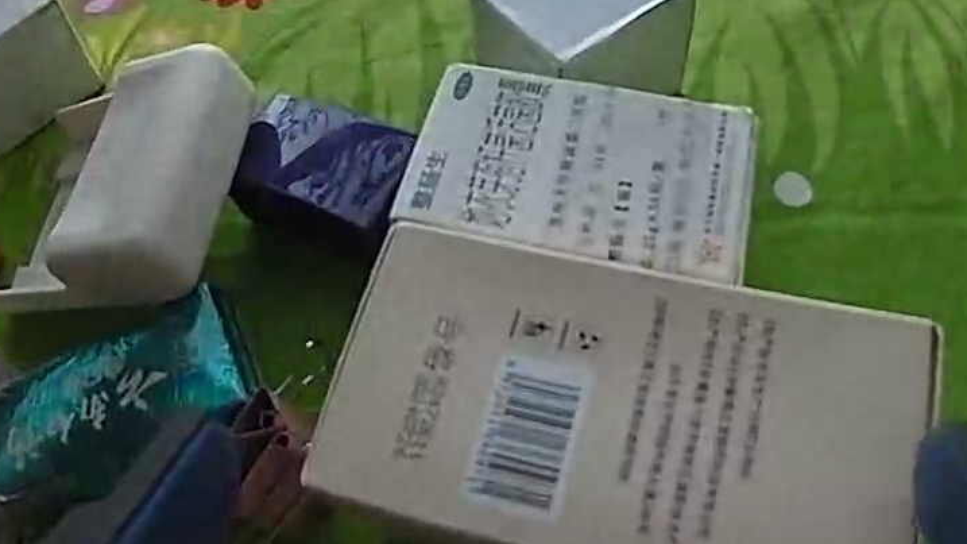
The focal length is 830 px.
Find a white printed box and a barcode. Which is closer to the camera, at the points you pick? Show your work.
White printed box: pixel (604, 177), depth ≈ 16.2 cm
Barcode: pixel (528, 435), depth ≈ 12.4 cm
Compare the depths: 12.4 < 16.2
Closer to the camera: barcode
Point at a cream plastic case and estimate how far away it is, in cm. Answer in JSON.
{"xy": [149, 188], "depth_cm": 16.1}
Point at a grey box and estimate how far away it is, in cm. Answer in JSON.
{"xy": [6, 49], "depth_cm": 20.2}
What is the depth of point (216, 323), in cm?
16.4
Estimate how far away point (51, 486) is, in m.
0.14
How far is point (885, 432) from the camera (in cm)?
12.0
